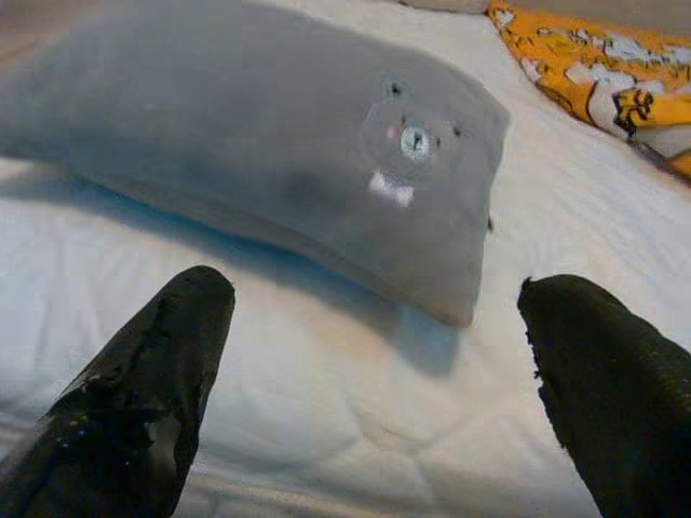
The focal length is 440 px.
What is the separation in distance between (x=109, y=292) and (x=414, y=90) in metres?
0.271

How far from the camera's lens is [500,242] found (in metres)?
0.421

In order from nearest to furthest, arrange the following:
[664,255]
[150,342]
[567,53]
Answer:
1. [150,342]
2. [664,255]
3. [567,53]

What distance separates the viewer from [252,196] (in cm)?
29.3

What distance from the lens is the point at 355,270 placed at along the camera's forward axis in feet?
0.975

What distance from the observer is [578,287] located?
88 millimetres

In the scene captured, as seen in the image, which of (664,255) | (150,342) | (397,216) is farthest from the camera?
(664,255)

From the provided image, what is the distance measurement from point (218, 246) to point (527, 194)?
0.348 metres

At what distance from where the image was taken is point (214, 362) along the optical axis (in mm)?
87

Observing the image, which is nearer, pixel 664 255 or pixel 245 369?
pixel 245 369

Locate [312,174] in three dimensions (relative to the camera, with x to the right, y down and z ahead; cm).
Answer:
(-2.1, -5.3, 27.6)

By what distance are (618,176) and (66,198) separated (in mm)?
635

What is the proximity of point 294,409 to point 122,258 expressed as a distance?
183 millimetres

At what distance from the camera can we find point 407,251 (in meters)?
0.277

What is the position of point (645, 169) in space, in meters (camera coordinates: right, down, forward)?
(0.413, -0.122, 0.596)

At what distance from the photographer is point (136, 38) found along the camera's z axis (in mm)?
326

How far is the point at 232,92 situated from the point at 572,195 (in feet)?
1.343

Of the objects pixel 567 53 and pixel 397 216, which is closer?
pixel 397 216

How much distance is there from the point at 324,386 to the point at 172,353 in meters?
0.236

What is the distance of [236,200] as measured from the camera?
0.982 ft

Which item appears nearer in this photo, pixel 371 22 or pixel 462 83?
pixel 462 83

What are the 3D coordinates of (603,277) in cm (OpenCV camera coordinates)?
(24.1, 1.9, 40.6)

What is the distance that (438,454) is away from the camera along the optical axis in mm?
294
